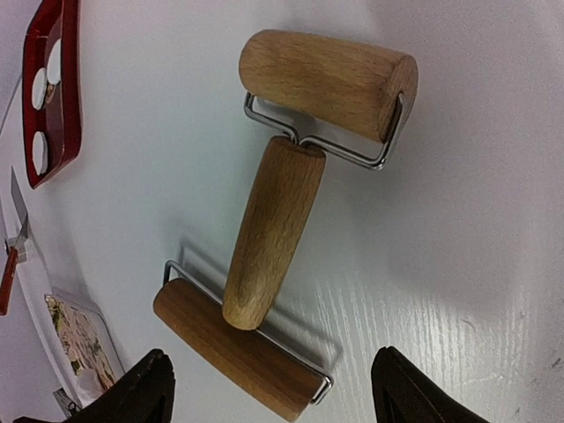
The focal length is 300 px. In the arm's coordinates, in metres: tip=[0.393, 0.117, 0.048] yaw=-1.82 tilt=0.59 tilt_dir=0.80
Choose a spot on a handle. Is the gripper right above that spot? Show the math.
Handle: at (291, 169)
Where the gripper would land: (334, 303)
Error right in the image ≈ -0.012 m
Error up in the image ≈ 0.062 m
Image right, in the arm's axes = (cos(yaw), sin(yaw)) = (cos(-1.82), sin(-1.82)) = (-0.247, -0.969)
Image up, in the arm's axes = (-sin(yaw), cos(yaw)) = (0.969, -0.247)
Move = error right * image right + error up * image up = -0.012 * (-0.247, -0.969) + 0.062 * (0.969, -0.247) = (0.063, -0.004) m
Target = tip + move = (0.393, 0.117) + (0.063, -0.004) = (0.456, 0.113) m
Distance to move = sqrt(0.063^2 + (-0.004)^2) = 0.063 m
Lined up (within 0.02 m)? 0.063 >= 0.02, so no
